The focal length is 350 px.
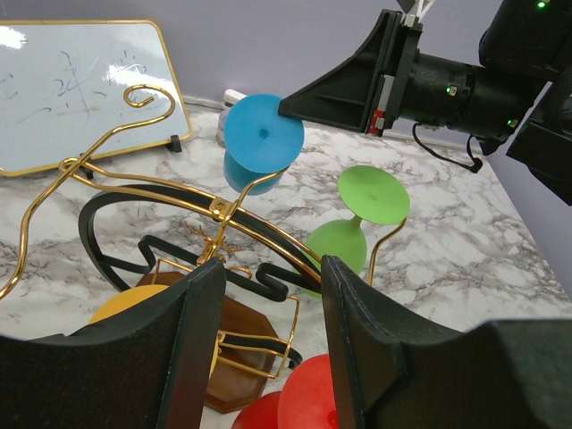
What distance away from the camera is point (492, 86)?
11.10 inches

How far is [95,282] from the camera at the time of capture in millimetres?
470

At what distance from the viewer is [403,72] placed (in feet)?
0.91

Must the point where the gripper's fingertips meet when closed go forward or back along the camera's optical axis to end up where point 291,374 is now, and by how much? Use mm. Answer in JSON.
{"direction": "forward", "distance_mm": 68}

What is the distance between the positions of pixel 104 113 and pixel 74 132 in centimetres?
5.5

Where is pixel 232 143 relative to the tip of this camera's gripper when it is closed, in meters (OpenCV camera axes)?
(-0.045, -0.088, 0.173)

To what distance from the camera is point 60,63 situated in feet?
1.72

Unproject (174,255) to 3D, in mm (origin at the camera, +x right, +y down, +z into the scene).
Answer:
(-102, 32, 313)

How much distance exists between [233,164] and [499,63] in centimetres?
23.6

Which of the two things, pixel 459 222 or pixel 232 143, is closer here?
pixel 232 143

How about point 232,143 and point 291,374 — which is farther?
point 232,143

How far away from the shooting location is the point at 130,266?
36.1 cm

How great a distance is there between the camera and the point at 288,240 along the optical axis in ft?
0.88

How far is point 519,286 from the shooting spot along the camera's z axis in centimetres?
73.6

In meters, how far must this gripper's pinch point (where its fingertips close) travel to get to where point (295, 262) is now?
0.12

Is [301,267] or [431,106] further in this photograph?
[431,106]

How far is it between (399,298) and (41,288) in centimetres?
54.4

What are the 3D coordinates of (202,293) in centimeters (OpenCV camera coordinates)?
(-2.7, 2.3, 10.8)

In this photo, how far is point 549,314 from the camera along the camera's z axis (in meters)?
0.72

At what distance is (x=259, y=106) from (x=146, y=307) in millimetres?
267

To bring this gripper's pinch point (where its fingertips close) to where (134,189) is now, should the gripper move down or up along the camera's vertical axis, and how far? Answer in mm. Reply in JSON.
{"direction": "up", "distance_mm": 41}

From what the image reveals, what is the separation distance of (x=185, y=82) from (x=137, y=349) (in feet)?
2.43

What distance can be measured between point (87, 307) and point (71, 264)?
67 mm

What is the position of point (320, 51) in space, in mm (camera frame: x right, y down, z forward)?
(62, -336, 698)

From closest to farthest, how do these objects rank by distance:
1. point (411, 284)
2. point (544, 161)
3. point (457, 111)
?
point (544, 161) → point (457, 111) → point (411, 284)

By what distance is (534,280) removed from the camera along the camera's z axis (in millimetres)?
762

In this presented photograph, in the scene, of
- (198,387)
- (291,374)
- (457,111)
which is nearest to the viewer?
(198,387)
